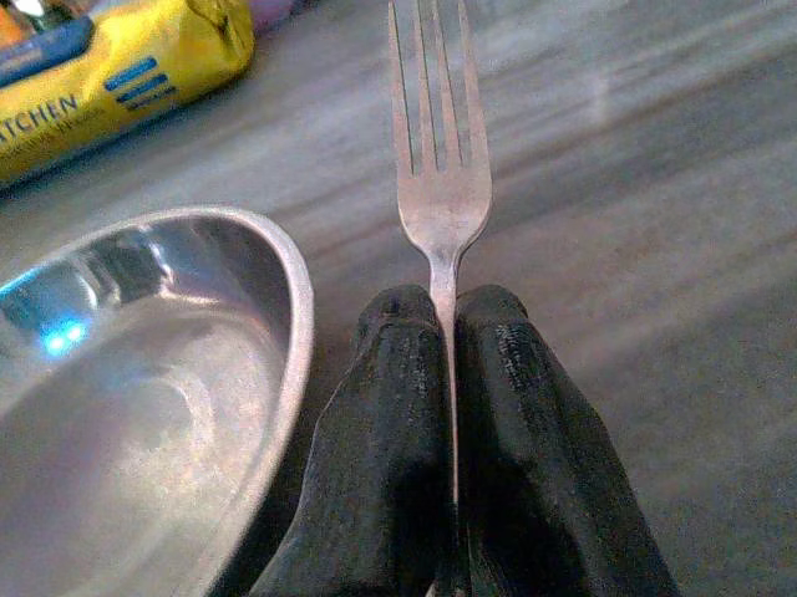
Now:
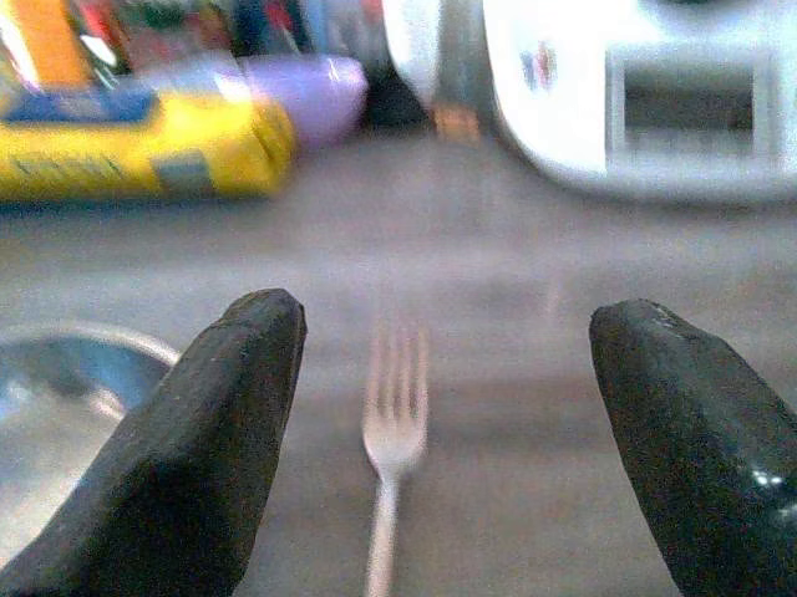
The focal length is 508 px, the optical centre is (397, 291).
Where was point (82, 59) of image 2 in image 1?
[21, 22]
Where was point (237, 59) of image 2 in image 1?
out of view
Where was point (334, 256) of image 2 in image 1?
[322, 108]
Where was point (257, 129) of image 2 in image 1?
[194, 5]
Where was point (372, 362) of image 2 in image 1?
[383, 184]
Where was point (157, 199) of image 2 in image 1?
[138, 130]
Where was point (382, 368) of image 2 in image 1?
[395, 185]
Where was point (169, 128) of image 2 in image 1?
[110, 43]
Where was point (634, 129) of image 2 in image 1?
out of view
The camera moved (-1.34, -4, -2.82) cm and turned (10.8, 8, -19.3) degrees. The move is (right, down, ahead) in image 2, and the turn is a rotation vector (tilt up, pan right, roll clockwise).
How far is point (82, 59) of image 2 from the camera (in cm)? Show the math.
In image 1: (21, 22)
Lens distortion: small
Corrected for the turn = (21, 22) rotated by (-10.8, -8, 19.3) degrees = (47, -3)
Shift in y = -3 - 59 = -62 px
Pixels from centre = -3 - 291 = -294 px
Depth = (focal length · move down - pixels from centre · move ahead) / shift = (508 · (-4) - (-294) · (-2.82)) / (-62) = (-2032 - 829.08) / (-62) = -2861.08 / (-62) = 46.1 cm
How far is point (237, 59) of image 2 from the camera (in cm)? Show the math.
In image 1: out of view, so can't triangulate
Depth ≈ 53.1 cm
